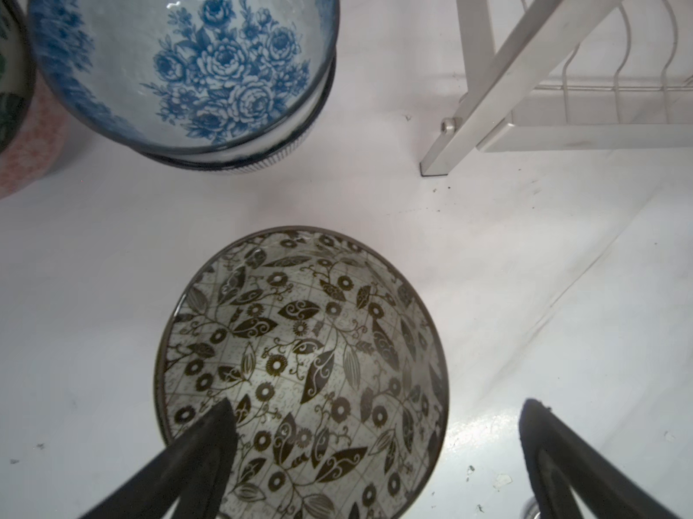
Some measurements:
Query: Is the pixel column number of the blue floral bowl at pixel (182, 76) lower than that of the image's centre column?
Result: yes
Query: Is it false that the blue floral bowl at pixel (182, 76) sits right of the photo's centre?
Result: yes
